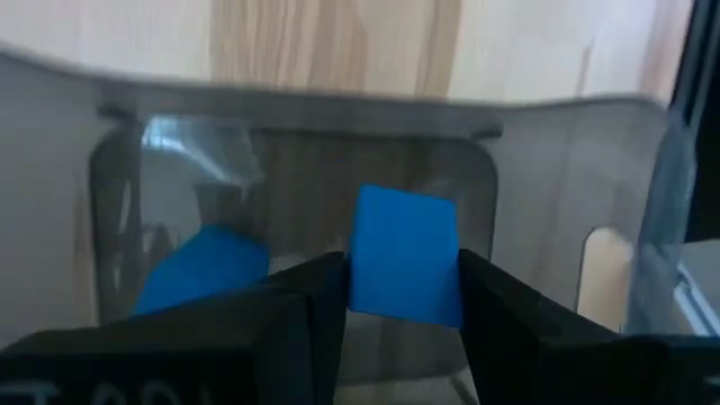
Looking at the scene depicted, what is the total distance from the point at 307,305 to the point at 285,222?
99 millimetres

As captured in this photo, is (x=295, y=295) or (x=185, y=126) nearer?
(x=295, y=295)

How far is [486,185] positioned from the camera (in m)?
0.181

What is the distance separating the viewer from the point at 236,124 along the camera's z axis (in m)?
0.152

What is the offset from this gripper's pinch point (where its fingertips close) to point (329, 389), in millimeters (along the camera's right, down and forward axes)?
(-18, 21, -30)

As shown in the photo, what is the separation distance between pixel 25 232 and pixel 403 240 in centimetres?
14.8

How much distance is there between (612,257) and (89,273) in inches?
10.21

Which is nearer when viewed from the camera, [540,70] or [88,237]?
[88,237]

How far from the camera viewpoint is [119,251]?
149mm

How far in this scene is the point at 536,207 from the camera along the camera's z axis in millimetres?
189

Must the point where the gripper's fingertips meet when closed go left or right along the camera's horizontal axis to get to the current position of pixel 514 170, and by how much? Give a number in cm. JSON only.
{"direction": "right", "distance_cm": 6.6}

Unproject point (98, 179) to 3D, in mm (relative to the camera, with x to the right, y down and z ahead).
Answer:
(-105, -11, 144)

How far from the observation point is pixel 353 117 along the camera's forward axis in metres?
0.162

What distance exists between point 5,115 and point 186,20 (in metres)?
0.075

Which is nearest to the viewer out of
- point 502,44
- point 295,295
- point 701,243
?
point 295,295

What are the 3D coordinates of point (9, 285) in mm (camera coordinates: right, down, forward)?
(-139, 31, 142)

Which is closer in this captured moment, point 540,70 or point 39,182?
point 39,182

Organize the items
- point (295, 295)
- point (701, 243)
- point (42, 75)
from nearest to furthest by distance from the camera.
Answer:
point (295, 295)
point (42, 75)
point (701, 243)

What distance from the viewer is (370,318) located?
0.575 feet

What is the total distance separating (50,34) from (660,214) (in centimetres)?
30.1

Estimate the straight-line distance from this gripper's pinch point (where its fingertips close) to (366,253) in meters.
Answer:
0.018

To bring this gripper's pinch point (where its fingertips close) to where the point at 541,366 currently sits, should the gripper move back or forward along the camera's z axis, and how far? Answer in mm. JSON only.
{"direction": "back", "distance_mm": 52}

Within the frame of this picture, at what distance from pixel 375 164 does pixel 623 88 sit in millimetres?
141

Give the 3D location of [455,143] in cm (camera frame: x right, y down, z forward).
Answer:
(4.4, -3.0, 17.4)

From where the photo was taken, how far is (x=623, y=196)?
0.659ft

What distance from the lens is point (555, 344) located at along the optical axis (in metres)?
0.056

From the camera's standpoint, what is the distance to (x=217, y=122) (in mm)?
150
